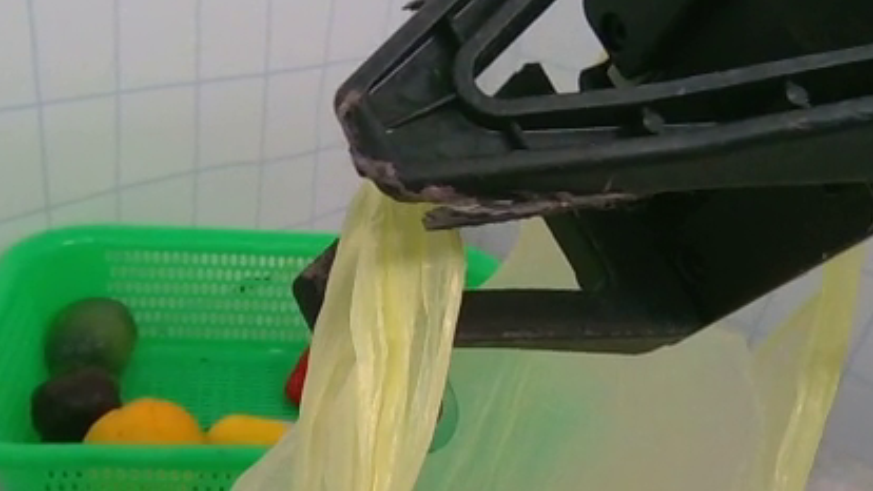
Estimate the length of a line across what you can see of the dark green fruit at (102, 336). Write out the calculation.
Physical span ≈ 6.1 cm
Edges: (47, 335), (136, 338)
Apparent span = √((136 - 47)² + (338 - 335)²) = 89 px
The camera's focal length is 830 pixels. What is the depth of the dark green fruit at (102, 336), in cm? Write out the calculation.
Distance = focal length · physical span / apparent span = 830 · 6.1 / 89 = 56.9 cm
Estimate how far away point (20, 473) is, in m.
0.440
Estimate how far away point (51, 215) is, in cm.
61.5
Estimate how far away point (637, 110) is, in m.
0.093
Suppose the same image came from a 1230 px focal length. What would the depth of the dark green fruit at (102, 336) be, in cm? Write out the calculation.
Distance = focal length · physical span / apparent span = 1230 · 6.1 / 89 = 84.3 cm
